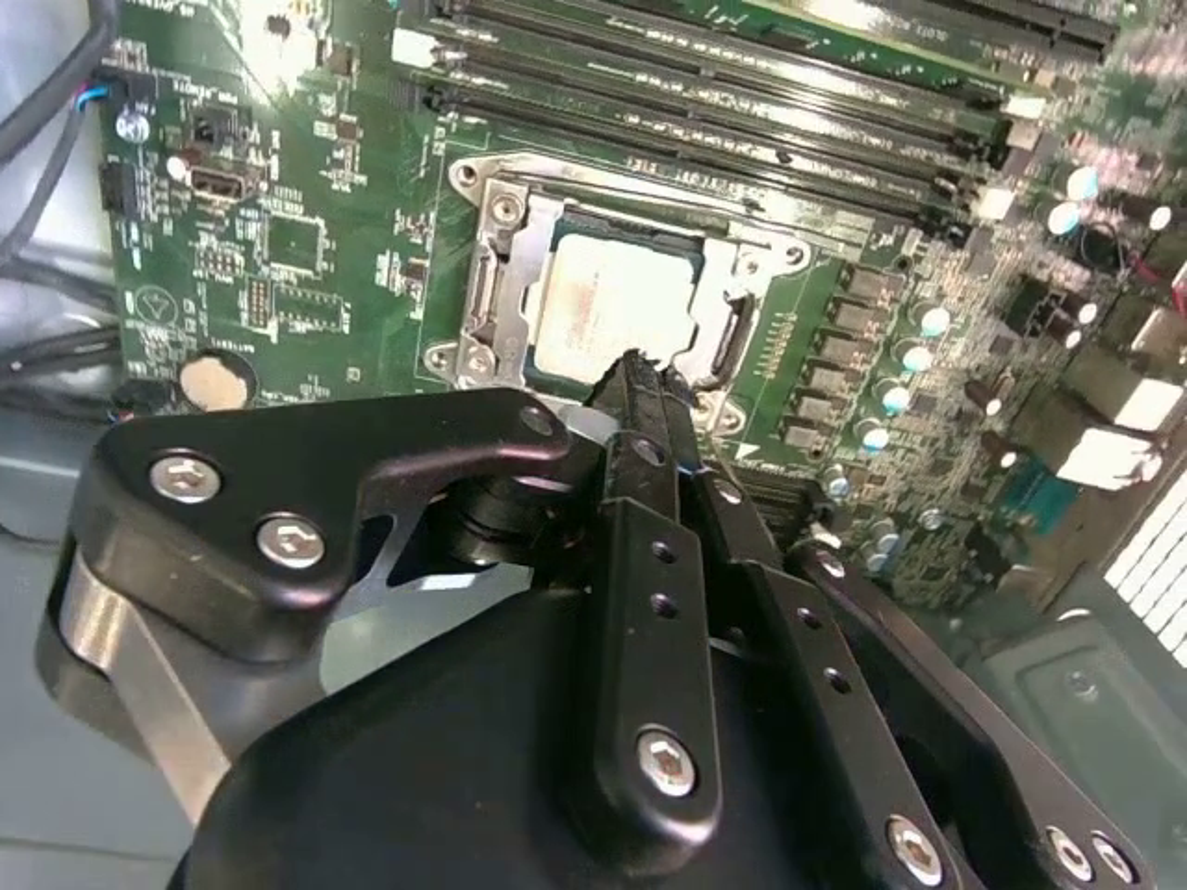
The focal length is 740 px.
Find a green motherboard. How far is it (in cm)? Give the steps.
Position in the image: (859, 212)
Endpoints: (123, 301), (1169, 301)
Span in the image = 1169 - 123 = 1046 px
True span ≈ 30.2 cm
Distance from the camera = focal length × true span / span in the image = 740 × 30.2 / 1046 = 21.4 cm
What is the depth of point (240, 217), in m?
0.204
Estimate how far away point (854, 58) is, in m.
0.177
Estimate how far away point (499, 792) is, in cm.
6.1
